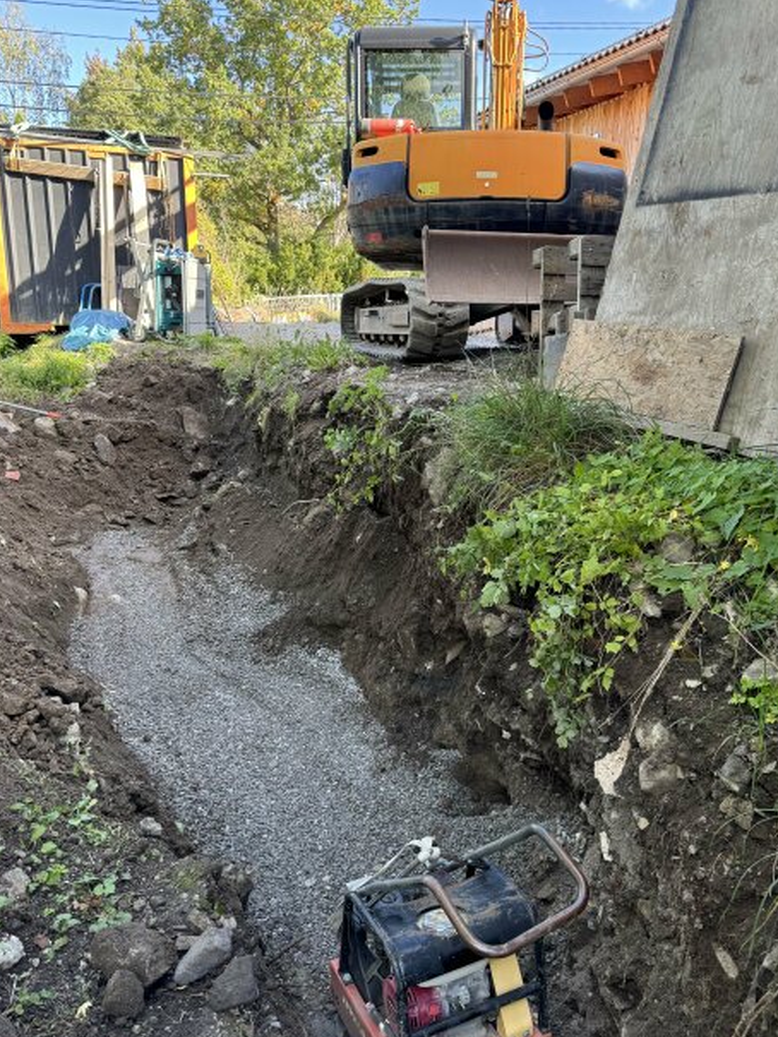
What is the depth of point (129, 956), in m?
2.400
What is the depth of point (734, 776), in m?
2.062
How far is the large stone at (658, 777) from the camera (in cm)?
226.0
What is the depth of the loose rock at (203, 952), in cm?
250.0
